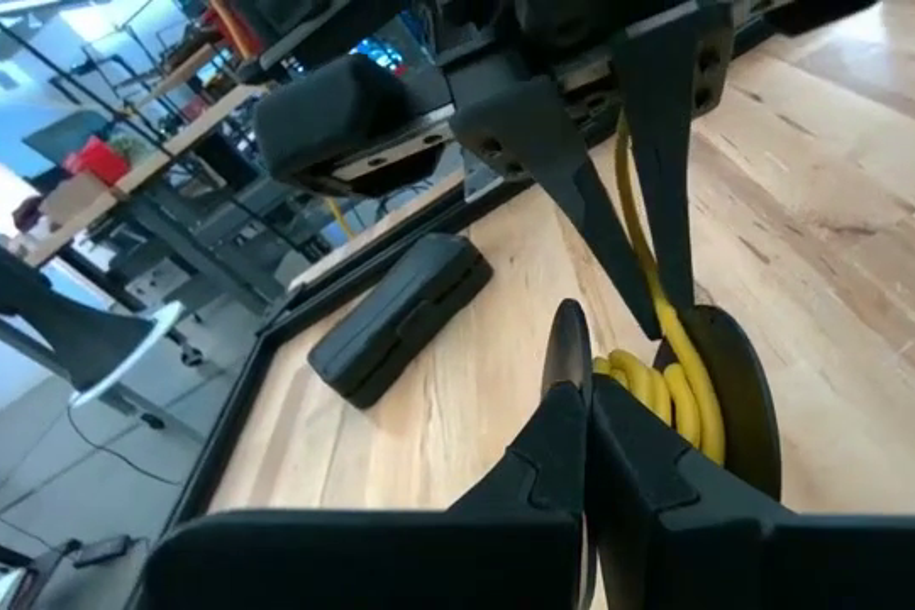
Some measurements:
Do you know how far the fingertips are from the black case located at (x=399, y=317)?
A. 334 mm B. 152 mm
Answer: A.
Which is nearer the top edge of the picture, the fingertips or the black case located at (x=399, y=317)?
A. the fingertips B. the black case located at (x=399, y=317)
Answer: B.
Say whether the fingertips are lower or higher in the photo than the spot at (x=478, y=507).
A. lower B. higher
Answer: B.
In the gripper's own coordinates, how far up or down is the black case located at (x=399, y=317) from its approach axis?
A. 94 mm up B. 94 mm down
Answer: B.
